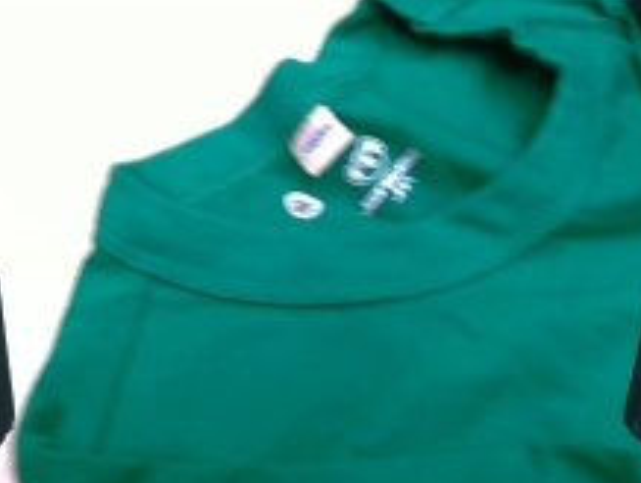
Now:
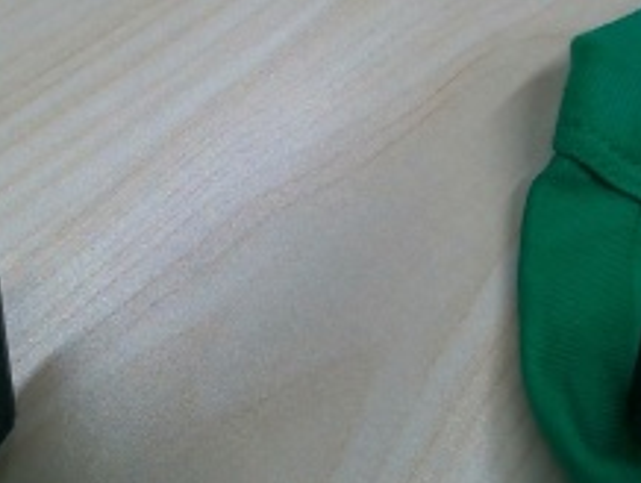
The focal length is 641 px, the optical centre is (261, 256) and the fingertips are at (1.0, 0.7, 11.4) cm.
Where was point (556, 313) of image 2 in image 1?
[78, 351]
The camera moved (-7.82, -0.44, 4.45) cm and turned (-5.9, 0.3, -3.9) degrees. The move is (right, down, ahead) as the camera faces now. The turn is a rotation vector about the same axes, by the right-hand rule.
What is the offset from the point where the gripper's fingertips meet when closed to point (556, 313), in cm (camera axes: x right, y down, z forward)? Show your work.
In image 1: (78, 351)
Lens distortion: small
Corrected for the turn = (78, 351) rotated by (5.9, -0.3, 3.9) degrees = (72, 272)
Shift in x = 72 - 556 = -484 px
Pixels from centre = 72 - 261 = -189 px
Depth = (focal length * move right - pixels from centre * move ahead) / shift = (641 * (-7.82) - (-189) * 4.45) / (-484) = (-5012.62 - (-841.05)) / (-484) = -4171.57 / (-484) = 8.6 cm
Right of the camera = (x - centre x) * depth / focal length = (556 - 261) * 8.6 / 641 = 4.0 cm
Down from the camera = (y - centre y) * depth / focal length = (313 - 256) * 8.6 / 641 = 0.8 cm
From the fingertips = (right, down, depth) - fingertips = (4.0, 0.8, 8.6) - (1.0, 0.7, 11.4) = (3.0, 0.1, -2.8) cm
Between the fingers? maybe
